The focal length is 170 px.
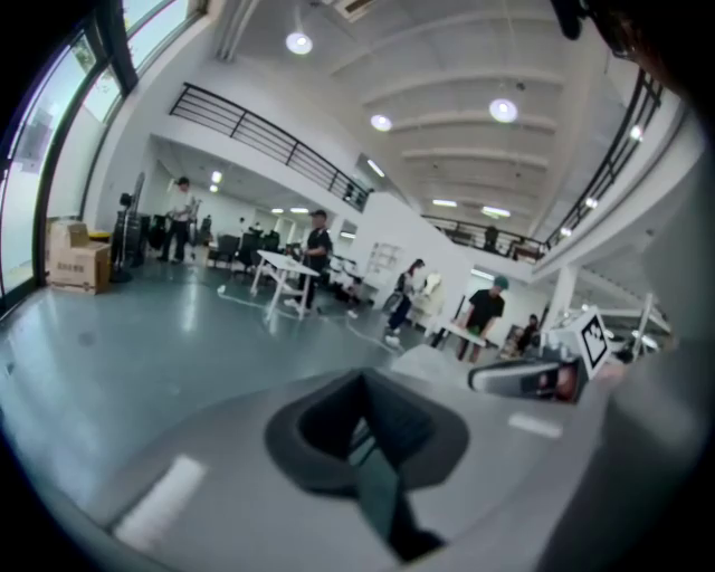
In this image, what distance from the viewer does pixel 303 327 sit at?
7.052 feet

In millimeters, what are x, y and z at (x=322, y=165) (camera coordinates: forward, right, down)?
(4009, -1006, -3345)

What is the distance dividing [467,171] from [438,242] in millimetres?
4199

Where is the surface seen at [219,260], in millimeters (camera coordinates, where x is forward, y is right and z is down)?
(3314, -3314, -617)

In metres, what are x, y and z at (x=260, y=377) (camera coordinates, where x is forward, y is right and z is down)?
(1.104, -0.758, 0.702)

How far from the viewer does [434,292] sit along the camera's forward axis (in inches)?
157.81

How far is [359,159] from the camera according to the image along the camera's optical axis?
545.5 centimetres

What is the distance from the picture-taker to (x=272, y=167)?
3164 mm

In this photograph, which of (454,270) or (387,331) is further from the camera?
(454,270)

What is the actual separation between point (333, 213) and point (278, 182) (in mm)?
1955

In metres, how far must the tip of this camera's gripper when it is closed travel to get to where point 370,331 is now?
2.865

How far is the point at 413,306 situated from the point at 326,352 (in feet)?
9.822

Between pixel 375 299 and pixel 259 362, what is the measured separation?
352.7cm

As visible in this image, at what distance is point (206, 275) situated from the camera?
2.465 meters

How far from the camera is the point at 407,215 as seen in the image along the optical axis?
15.077ft

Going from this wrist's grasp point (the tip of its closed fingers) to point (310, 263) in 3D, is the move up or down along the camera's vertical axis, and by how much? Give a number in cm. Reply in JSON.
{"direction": "up", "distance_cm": 42.3}

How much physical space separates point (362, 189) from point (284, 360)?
591.7 cm

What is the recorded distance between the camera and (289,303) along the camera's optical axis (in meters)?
2.713

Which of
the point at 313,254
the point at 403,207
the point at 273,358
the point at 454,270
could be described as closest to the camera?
the point at 273,358

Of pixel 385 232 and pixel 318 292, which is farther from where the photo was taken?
pixel 385 232

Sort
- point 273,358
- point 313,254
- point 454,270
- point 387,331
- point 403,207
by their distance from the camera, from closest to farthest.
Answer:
1. point 273,358
2. point 313,254
3. point 387,331
4. point 454,270
5. point 403,207

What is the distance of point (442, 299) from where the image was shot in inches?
152.99

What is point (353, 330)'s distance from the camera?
8.726 feet

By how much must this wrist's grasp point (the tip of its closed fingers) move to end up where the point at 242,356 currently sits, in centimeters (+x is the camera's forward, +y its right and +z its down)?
(111.0, -100.4, 55.3)

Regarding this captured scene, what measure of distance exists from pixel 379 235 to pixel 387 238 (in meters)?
0.311

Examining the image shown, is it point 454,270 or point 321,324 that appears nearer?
point 321,324

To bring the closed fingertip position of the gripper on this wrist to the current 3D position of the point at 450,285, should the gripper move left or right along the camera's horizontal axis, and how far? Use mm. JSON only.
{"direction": "right", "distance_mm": 2253}
